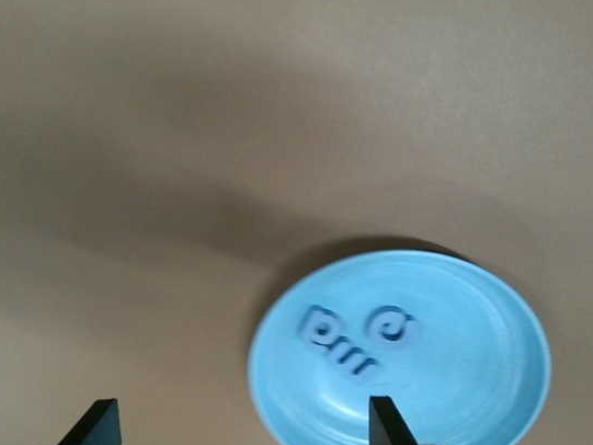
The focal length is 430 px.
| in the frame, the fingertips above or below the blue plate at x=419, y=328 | below |
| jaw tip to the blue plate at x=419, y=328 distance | 16.8 cm |
